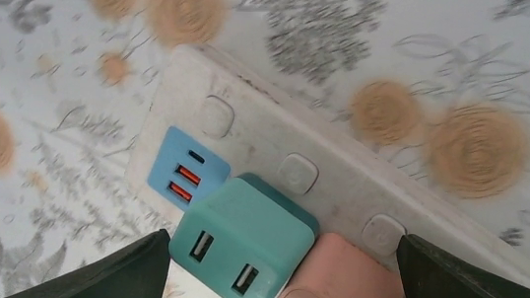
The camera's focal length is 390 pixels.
Question: Would the teal adapter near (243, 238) be too wide for fingers opened to 60 millimeters? (Y/N)
Answer: N.

Question: Compared with the teal adapter, is the socket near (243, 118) down or up in the picture?
Answer: up

